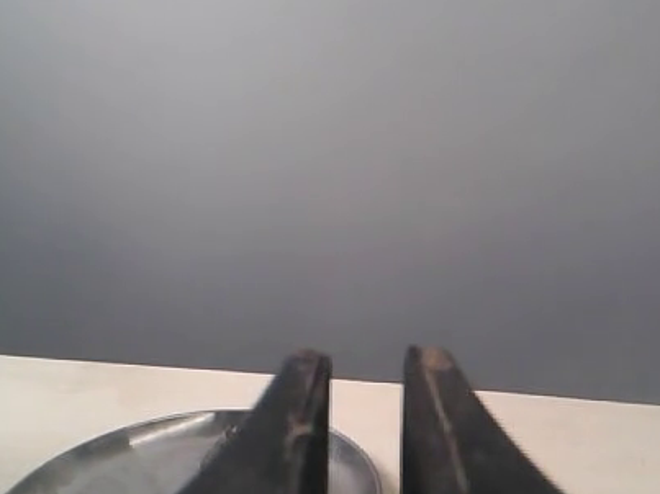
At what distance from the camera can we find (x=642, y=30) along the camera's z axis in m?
0.738

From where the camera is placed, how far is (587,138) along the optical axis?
0.780m

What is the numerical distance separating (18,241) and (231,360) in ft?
0.990

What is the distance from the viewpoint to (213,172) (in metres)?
0.898

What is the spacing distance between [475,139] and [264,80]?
0.759 ft

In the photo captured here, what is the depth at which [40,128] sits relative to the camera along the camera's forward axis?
953 mm

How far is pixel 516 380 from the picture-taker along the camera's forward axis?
873 mm

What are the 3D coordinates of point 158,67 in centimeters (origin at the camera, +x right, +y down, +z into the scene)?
(-18.7, -19.6, 88.2)

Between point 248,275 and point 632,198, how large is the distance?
42.3 cm

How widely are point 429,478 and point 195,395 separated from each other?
27.74 inches

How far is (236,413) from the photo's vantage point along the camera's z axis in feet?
2.240

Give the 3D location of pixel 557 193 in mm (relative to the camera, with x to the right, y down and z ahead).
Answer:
(230, -54, 803)

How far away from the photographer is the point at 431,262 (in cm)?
86.0

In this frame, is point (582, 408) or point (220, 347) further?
point (220, 347)

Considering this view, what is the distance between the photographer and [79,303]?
1.007 m

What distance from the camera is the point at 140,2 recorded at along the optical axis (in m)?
0.867

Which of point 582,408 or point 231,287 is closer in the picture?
point 582,408

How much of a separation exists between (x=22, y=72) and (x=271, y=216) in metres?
0.335

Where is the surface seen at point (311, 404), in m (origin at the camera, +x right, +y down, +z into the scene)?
(-0.002, 0.019, 0.099)

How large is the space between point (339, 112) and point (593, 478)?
435mm
